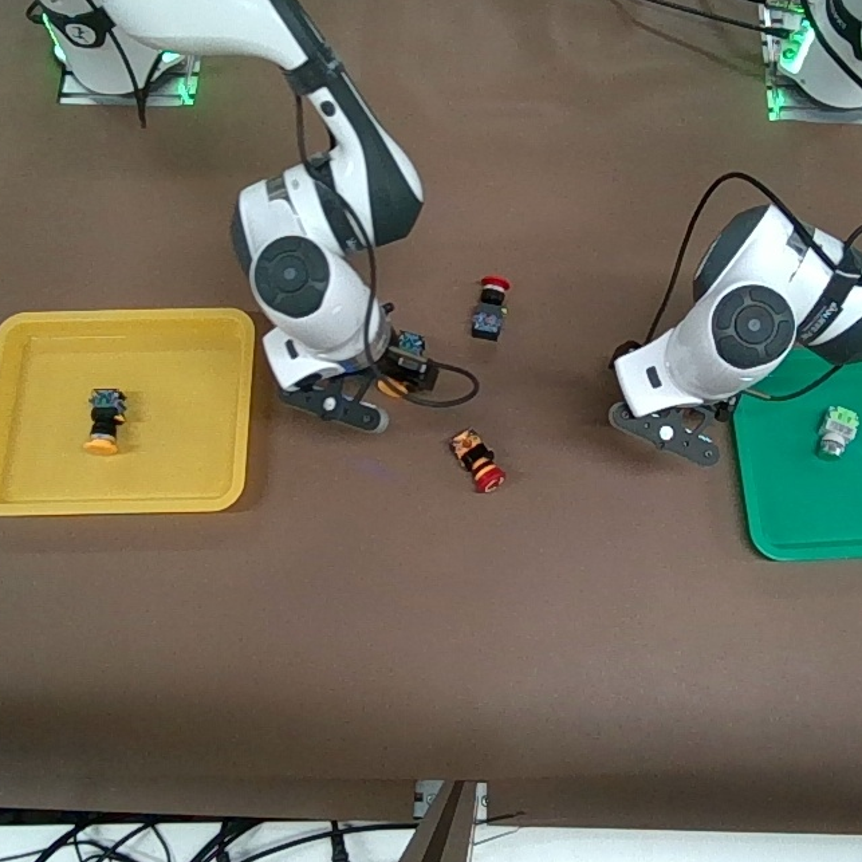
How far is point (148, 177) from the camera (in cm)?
121.1
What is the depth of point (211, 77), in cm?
126.8
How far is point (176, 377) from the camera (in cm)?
111.6
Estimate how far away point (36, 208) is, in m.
1.203
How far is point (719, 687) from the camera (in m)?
0.999
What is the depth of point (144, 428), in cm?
109.5
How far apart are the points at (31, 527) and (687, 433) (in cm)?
78.1
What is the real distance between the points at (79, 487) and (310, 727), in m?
0.407
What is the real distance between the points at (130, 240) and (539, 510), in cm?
66.0
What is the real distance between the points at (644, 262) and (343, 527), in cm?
52.6
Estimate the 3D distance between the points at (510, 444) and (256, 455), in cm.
31.4
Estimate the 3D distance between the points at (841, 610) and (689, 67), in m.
0.778
